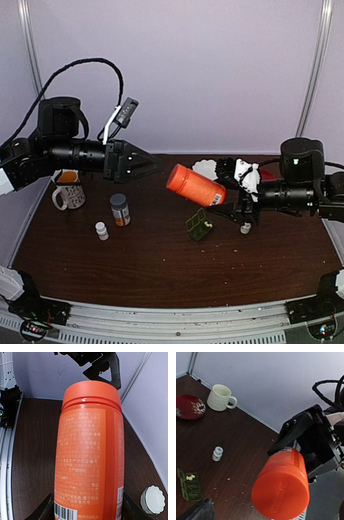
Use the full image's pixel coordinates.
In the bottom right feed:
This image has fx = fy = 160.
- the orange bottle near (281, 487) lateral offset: right: 0.3 cm
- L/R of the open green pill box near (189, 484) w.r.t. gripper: left
